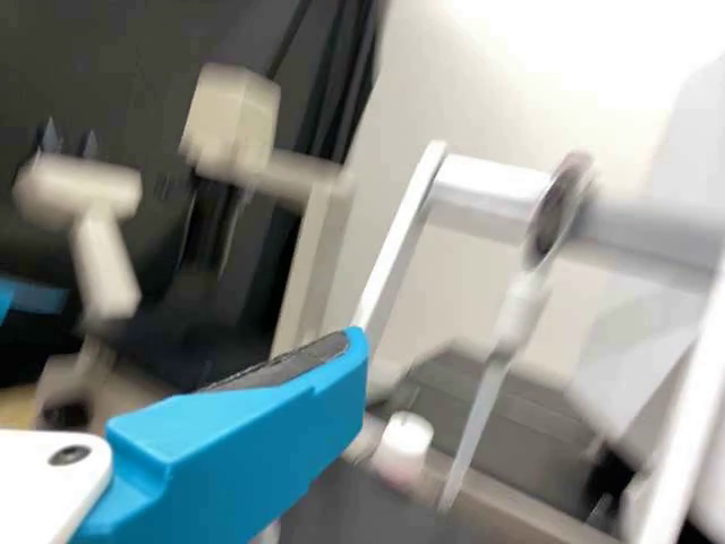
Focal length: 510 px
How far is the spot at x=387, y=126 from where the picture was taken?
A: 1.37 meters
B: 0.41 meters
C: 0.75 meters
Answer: A
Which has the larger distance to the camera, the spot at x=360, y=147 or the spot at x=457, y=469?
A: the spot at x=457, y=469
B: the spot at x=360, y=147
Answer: B
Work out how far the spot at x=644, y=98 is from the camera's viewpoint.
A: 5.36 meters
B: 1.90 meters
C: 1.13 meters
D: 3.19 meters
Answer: C
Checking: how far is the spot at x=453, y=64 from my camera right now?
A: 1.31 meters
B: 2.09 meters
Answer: A
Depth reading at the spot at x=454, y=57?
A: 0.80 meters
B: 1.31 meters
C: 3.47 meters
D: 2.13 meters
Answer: B
